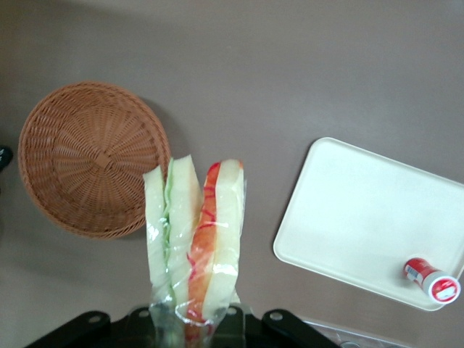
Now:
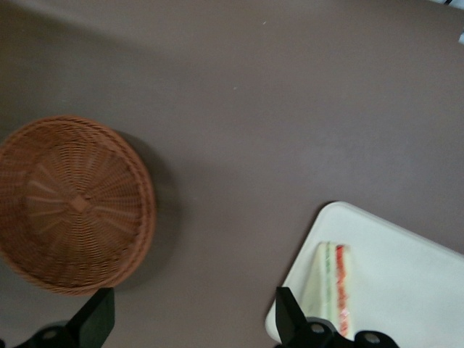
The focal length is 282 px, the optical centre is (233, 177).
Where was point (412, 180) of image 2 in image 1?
[386, 114]
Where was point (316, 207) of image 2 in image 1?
[307, 144]
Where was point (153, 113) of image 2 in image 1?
[159, 76]
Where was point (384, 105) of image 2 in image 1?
[358, 51]
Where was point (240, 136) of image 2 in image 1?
[237, 89]
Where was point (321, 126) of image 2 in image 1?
[306, 74]
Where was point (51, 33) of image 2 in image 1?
[61, 11]
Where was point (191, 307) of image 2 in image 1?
hidden
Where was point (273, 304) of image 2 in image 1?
[278, 233]
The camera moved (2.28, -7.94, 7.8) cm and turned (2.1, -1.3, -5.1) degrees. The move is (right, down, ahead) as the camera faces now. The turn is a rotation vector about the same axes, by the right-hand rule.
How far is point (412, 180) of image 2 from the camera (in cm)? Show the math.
Same point in image 1: (386, 114)
Lens distortion: small
Corrected for the turn = (386, 114) rotated by (-2.1, 1.3, 5.1) degrees = (398, 138)
Disparity in y = 138 - 180 = -42 px
Pixels from centre = 138 - 177 = -39 px
Depth = (focal length * move down - pixels from centre * move ahead) / disparity = (282 * (-7.94) - (-39) * 7.8) / (-42) = (-2239.08 - (-304.2)) / (-42) = -1934.88 / (-42) = 46.1 cm
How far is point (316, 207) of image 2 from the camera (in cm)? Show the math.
Same point in image 1: (307, 144)
Lens distortion: small
Corrected for the turn = (307, 144) rotated by (-2.1, 1.3, 5.1) degrees = (316, 161)
Disparity in y = 161 - 207 = -46 px
Pixels from centre = 161 - 177 = -16 px
Depth = (focal length * move down - pixels from centre * move ahead) / disparity = (282 * (-7.94) - (-16) * 7.8) / (-46) = (-2239.08 - (-124.8)) / (-46) = -2114.28 / (-46) = 46.0 cm
